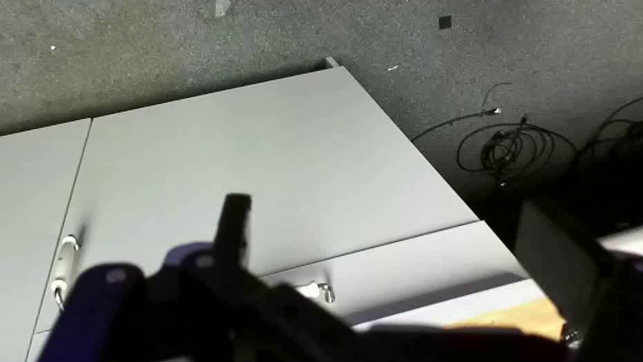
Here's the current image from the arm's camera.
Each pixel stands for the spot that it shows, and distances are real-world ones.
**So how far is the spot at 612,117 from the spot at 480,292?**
1.58 meters.

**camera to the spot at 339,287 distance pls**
0.64 meters.

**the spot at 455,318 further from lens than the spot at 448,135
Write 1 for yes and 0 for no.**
0

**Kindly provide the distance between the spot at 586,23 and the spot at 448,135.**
0.53 meters.

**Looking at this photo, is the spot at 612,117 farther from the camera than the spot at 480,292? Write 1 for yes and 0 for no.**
1

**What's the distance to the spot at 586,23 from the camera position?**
1.64 meters.

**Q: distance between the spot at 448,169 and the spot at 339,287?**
1.22 meters.

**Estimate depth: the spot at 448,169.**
1.77 meters.

